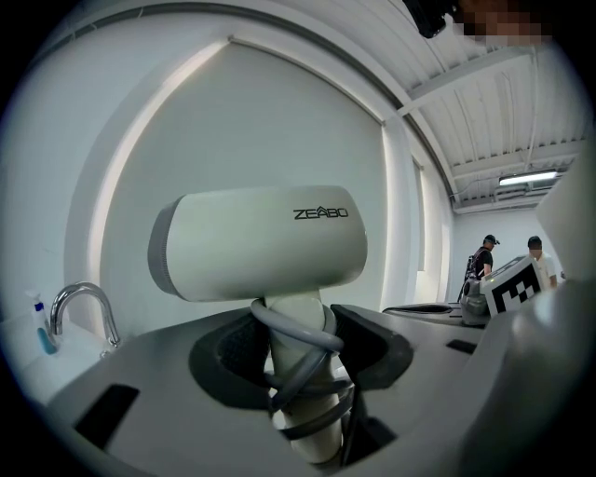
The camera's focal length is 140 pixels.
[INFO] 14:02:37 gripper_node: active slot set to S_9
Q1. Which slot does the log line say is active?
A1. S_9

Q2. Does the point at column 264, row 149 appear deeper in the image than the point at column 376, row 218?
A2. nope

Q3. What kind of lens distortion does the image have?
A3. Strong fisheye distortion with dark corners

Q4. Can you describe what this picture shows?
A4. A fisheye view of a pale hair dryer with its cord wrapped around the handle, standing in a dark holder in a white room with a tap to the left and people in the background.

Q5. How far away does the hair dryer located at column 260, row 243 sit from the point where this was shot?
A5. 65mm

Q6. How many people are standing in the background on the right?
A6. Two people

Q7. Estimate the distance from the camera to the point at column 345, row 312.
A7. 76mm

